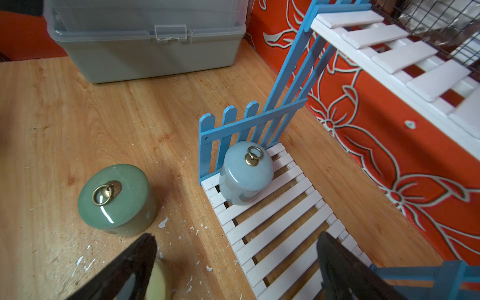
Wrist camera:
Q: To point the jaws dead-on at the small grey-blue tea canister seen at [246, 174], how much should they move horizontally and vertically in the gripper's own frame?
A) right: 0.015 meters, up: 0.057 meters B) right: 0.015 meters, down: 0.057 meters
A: B)
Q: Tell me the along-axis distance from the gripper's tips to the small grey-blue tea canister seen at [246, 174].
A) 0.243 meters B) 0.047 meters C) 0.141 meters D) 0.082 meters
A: C)
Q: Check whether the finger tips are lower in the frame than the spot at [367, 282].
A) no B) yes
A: A)
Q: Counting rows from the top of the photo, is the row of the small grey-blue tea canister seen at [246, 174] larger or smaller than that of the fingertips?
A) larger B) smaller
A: B)
